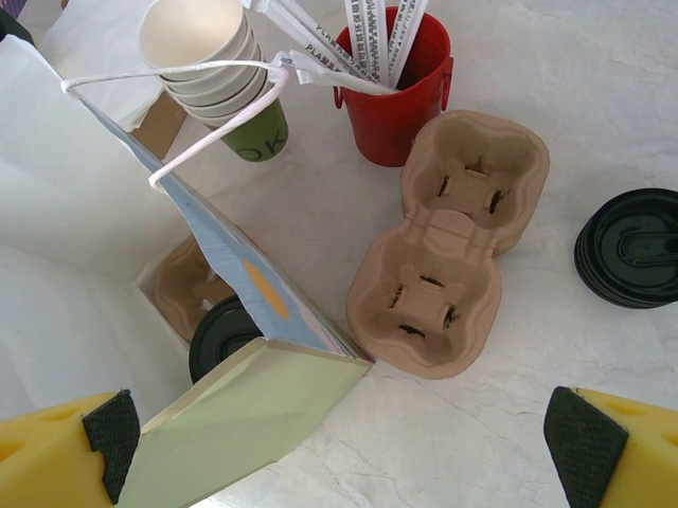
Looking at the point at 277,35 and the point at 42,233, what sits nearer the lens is the point at 42,233.
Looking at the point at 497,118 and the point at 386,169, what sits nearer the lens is the point at 497,118.
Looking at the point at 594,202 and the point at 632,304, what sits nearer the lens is the point at 632,304.
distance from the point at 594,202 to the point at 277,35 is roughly 41.5 cm
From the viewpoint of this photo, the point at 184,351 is 36.9 cm away.
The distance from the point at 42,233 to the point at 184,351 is 14.9 cm.
